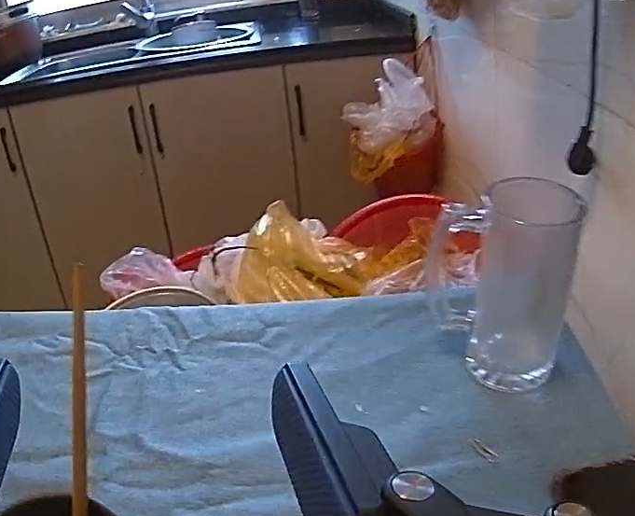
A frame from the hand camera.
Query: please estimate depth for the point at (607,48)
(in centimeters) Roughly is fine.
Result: Around 54 cm.
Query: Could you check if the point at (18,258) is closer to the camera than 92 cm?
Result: No
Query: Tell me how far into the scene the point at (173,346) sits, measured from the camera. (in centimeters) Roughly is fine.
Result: It's about 51 cm away.
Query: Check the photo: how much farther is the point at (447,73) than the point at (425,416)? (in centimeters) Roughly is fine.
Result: 70 cm, approximately.
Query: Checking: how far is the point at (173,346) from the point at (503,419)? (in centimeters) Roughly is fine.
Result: Just about 29 cm.
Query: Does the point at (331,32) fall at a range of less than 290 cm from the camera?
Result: Yes
